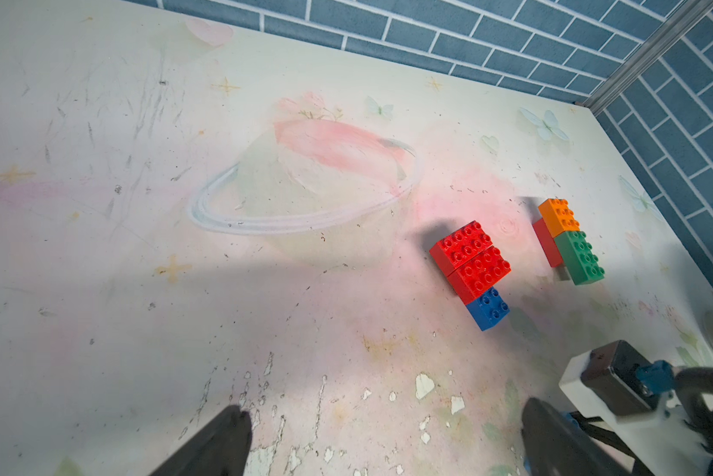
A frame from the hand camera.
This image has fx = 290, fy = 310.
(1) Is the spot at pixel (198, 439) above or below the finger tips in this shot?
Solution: The spot at pixel (198, 439) appears below the finger tips in the shot.
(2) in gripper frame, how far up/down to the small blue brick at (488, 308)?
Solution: Go 9.8 centimetres down.
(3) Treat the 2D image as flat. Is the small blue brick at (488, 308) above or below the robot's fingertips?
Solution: The small blue brick at (488, 308) appears above the robot's fingertips in the 2D image.
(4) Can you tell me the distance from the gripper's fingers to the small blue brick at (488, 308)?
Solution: Around 21.9 centimetres, I'd say.
